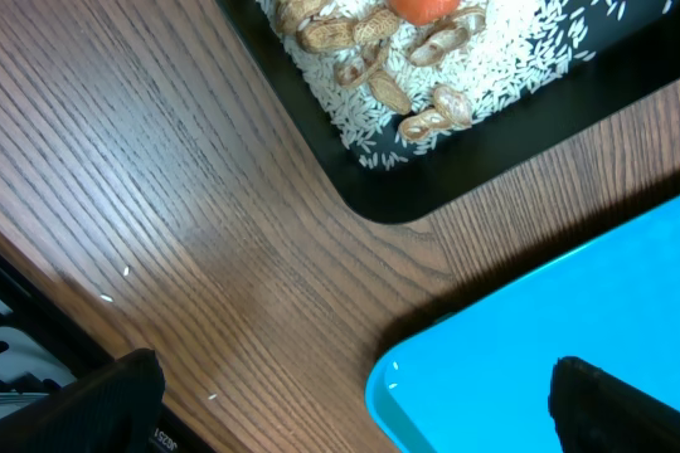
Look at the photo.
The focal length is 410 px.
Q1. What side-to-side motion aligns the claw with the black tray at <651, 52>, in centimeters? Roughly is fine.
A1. right 12 centimeters

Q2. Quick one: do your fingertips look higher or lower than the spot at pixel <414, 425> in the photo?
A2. higher

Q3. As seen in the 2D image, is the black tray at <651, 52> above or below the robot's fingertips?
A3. above

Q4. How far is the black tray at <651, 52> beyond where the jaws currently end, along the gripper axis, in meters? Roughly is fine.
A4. 0.11 meters

